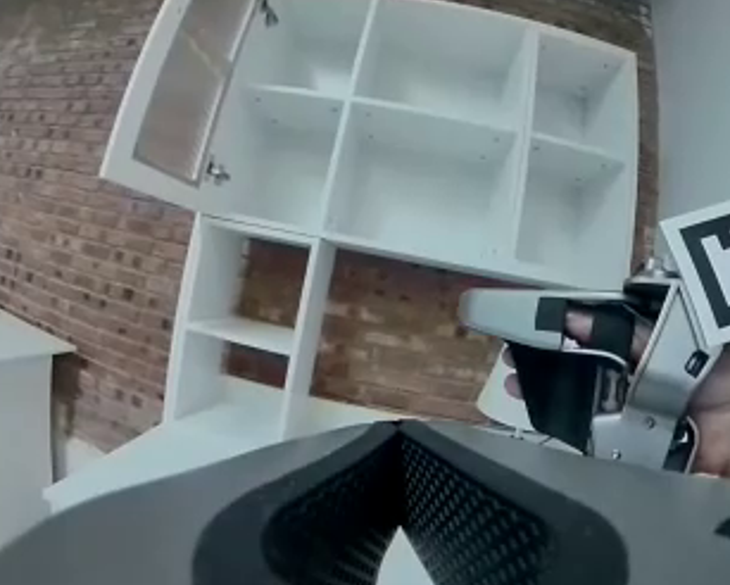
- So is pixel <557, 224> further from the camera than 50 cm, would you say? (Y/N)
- Y
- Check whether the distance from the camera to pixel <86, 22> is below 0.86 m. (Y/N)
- N
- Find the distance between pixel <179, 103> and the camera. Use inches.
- 23.3 in
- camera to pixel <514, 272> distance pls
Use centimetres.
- 73.7 cm
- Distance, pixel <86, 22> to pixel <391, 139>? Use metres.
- 1.561 m
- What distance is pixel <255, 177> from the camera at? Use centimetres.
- 96.1 cm
